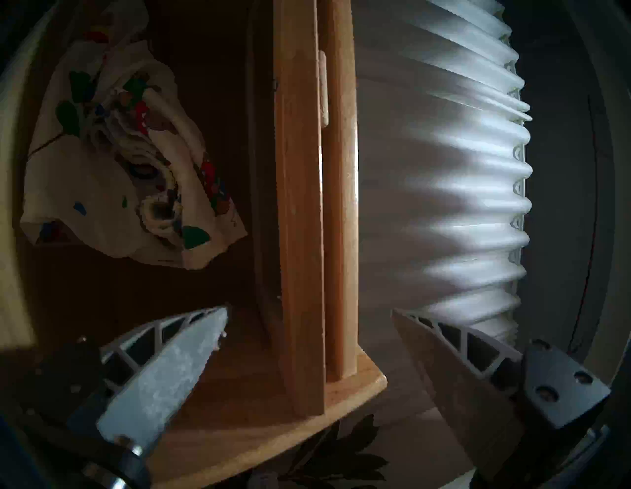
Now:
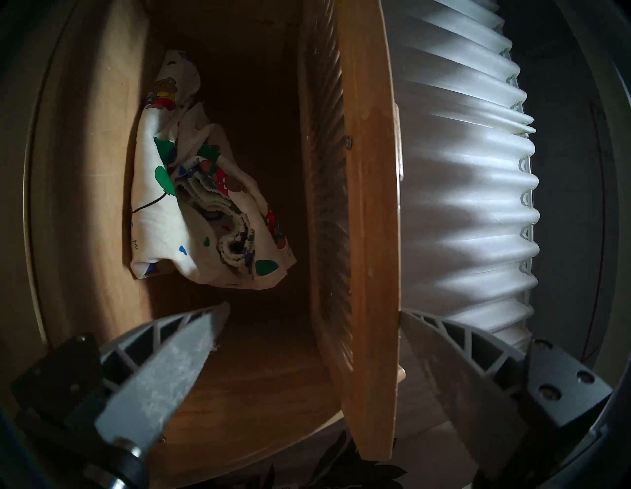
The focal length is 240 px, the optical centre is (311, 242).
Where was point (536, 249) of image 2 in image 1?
[526, 239]
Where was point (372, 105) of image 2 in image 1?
moved
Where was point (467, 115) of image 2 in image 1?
[460, 96]
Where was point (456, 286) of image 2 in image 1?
[439, 273]
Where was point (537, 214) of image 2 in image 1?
[529, 203]
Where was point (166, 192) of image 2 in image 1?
[65, 132]
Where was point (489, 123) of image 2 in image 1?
[483, 106]
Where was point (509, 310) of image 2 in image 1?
[495, 300]
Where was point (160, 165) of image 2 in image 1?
[67, 100]
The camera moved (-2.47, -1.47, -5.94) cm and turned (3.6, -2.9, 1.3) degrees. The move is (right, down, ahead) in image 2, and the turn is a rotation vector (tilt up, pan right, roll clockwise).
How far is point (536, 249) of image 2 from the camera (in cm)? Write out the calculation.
Match in image 1: (526, 239)
Lens distortion: too large to triangulate
Depth: about 143.0 cm
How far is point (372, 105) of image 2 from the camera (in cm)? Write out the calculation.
Match in image 1: it moved, so can't triangulate
Depth: about 9.8 cm
